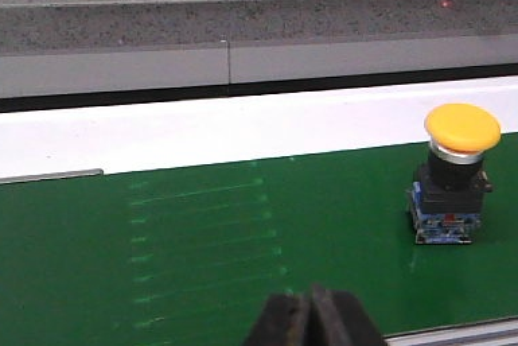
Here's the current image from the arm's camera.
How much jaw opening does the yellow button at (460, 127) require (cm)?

Around 3.6 centimetres

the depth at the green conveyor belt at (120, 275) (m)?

Around 0.345 metres

